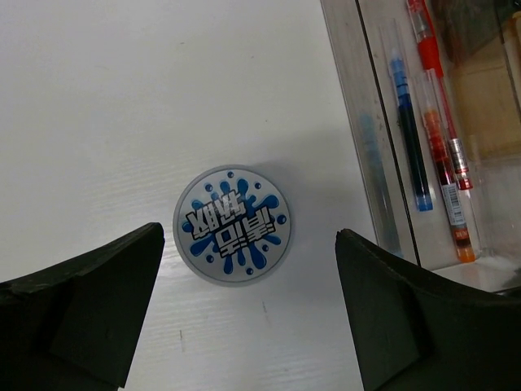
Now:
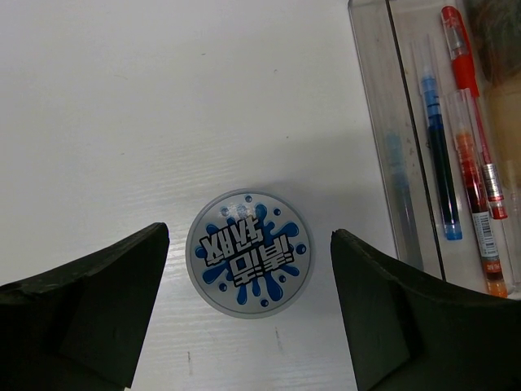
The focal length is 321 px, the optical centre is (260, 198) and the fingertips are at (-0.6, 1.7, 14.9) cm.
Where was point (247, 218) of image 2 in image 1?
[229, 193]
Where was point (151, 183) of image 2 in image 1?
[136, 169]
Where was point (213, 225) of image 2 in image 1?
[198, 200]
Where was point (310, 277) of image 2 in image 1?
[291, 245]
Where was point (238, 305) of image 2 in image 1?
[224, 274]
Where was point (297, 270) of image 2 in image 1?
[279, 239]
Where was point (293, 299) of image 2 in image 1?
[276, 266]
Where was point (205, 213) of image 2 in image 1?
[190, 189]
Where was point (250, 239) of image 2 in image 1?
[233, 213]
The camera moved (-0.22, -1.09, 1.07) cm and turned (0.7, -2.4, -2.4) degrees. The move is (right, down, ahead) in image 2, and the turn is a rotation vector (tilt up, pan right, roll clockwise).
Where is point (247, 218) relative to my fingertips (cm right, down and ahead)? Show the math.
Same point in image 1: (229, 193)
Lens distortion: small
Corrected for the turn = (229, 193) rotated by (-0.7, 2.4, 2.4) degrees = (243, 196)
Shift in y = 196 - 218 = -22 px
Pixels from centre = 196 - 198 = -2 px
Depth = (focal length * move down - pixels from centre * move ahead) / shift = (321 * (-1.09) - (-2) * 1.07) / (-22) = (-349.89 - (-2.14)) / (-22) = -347.75 / (-22) = 15.8 cm
Right of the camera = (x - centre x) * depth / focal length = (247 - 260) * 15.8 / 321 = -0.6 cm
Down from the camera = (y - centre y) * depth / focal length = (218 - 198) * 15.8 / 321 = 1.0 cm
Offset = (right, down, depth) - fingertips = (-0.6, 1.0, 15.8) - (-0.6, 1.7, 14.9) = (0.0, -0.7, 0.9) cm
Between the fingers? maybe
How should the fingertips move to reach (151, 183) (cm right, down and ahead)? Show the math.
Same point in image 1: (136, 169)
Lens distortion: small
Corrected for the turn = (136, 169) rotated by (-0.7, 2.4, 2.4) degrees = (153, 169)
Shift in y = 169 - 183 = -14 px
Pixels from centre = 169 - 198 = -29 px
Depth = (focal length * move down - pixels from centre * move ahead) / shift = (321 * (-1.09) - (-29) * 1.07) / (-14) = (-349.89 - (-31.03)) / (-14) = -318.86 / (-14) = 22.8 cm
Right of the camera = (x - centre x) * depth / focal length = (151 - 260) * 22.8 / 321 = -7.7 cm
Down from the camera = (y - centre y) * depth / focal length = (183 - 198) * 22.8 / 321 = -1.1 cm
Offset = (right, down, depth) - fingertips = (-7.7, -1.1, 22.8) - (-0.6, 1.7, 14.9) = (-7.1, -2.8, 7.9) cm
Between the fingers? no
